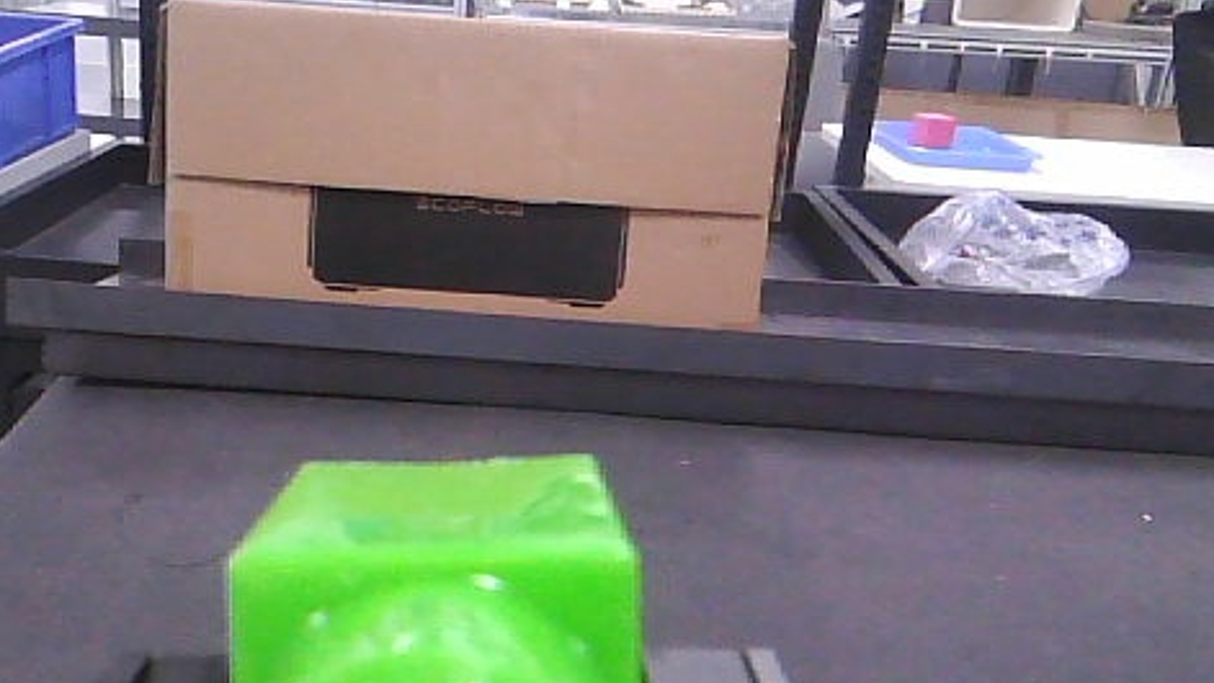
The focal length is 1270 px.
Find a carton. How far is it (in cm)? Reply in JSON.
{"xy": [496, 166], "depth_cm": 93.6}
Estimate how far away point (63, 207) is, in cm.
163.6
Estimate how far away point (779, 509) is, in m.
0.850
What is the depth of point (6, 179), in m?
1.611
